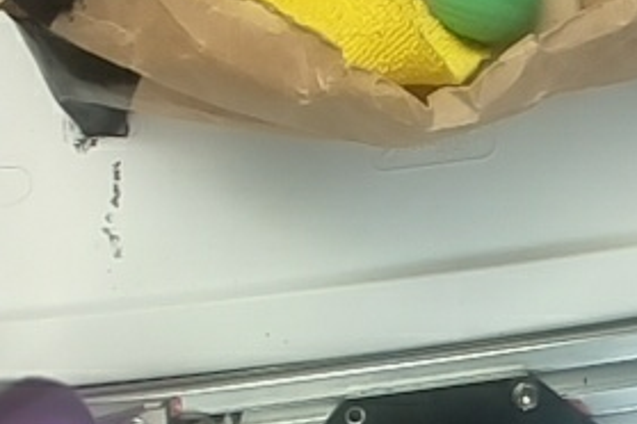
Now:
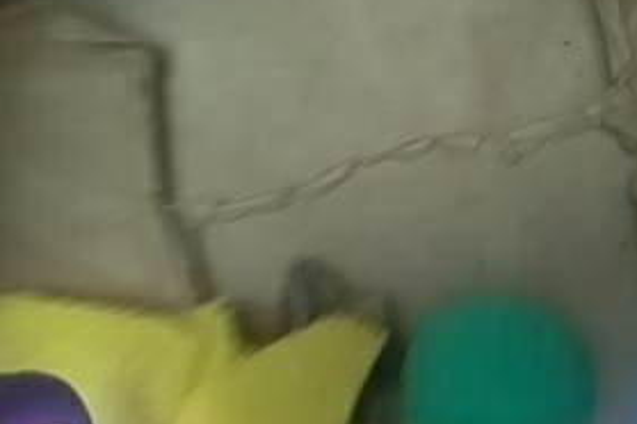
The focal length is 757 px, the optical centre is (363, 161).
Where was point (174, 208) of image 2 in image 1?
out of view
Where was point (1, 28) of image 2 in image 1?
out of view
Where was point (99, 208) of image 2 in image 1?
out of view
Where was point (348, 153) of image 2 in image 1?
out of view
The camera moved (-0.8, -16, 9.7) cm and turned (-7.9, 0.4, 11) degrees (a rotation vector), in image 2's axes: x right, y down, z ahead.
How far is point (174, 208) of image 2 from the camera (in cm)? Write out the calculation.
Same point in image 1: out of view, so can't triangulate
Estimated depth ≈ 16.8 cm
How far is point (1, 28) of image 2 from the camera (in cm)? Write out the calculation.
Same point in image 1: out of view, so can't triangulate
Estimated depth ≈ 15.7 cm
